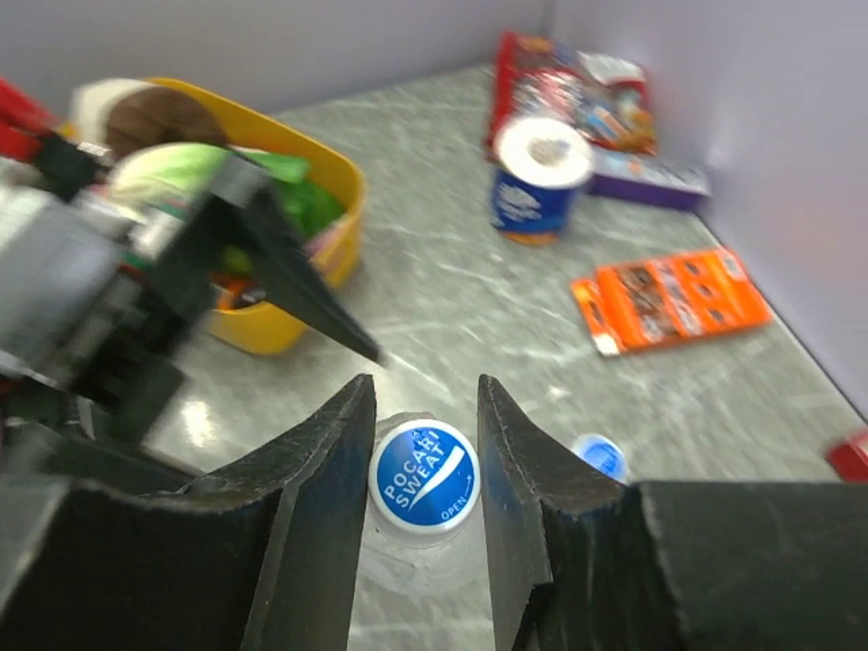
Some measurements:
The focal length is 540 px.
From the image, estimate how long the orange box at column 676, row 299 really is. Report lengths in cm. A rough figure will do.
20 cm.
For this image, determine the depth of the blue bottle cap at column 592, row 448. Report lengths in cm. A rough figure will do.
32 cm.
